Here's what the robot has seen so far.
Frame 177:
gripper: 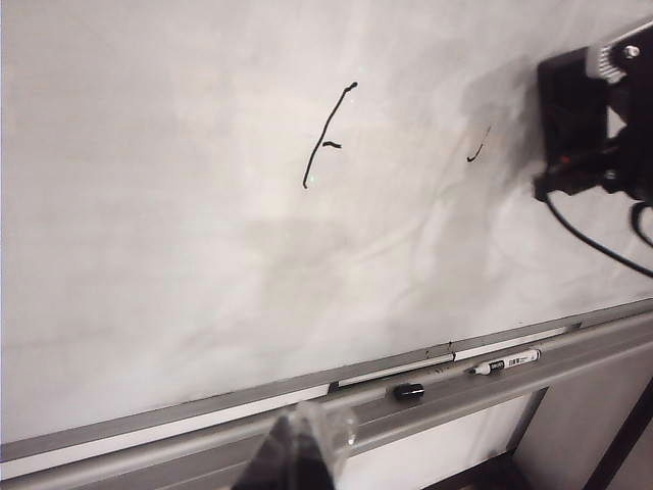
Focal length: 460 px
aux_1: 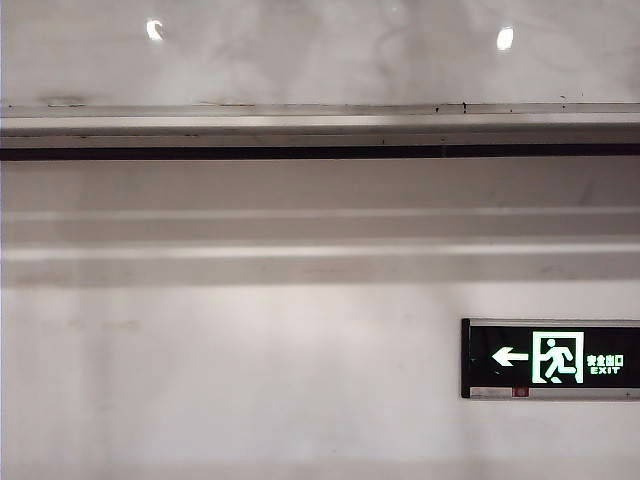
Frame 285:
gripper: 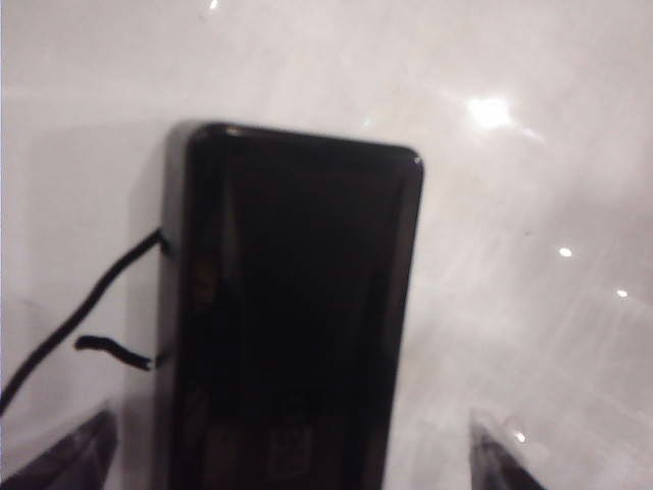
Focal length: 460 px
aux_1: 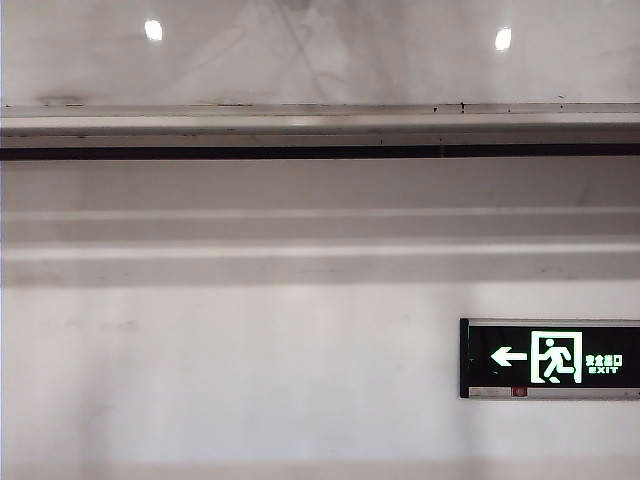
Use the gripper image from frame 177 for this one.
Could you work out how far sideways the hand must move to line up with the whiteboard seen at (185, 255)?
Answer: 101 millimeters to the left
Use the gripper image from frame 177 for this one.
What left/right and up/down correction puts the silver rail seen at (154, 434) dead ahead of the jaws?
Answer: 147 millimeters to the left / 255 millimeters down
